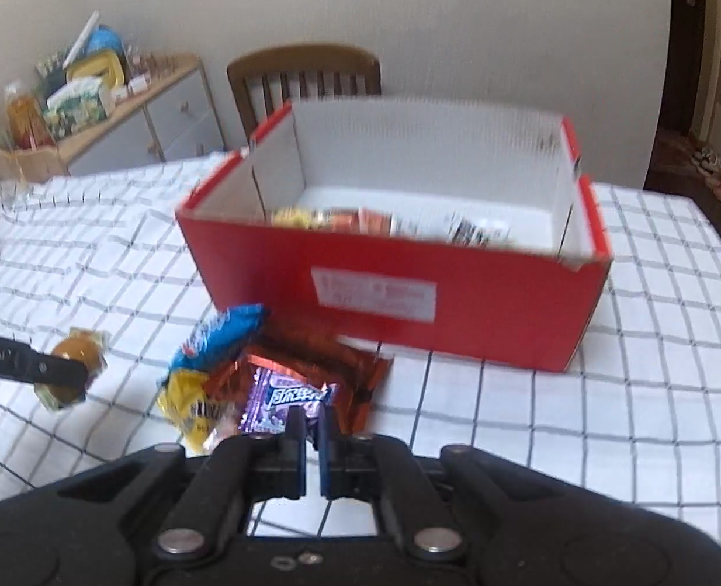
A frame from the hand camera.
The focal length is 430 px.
Input: Tell me the distance from the viewpoint to the pack at pixel (82,348). (in metres) Return JSON.
Output: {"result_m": 0.226}
Input: The spot at pixel (407,104) to the dark grid at pixel (99,242), how far? (in metres) Return JSON.
Output: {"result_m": 0.390}
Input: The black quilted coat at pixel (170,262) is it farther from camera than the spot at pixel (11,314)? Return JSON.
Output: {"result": null}
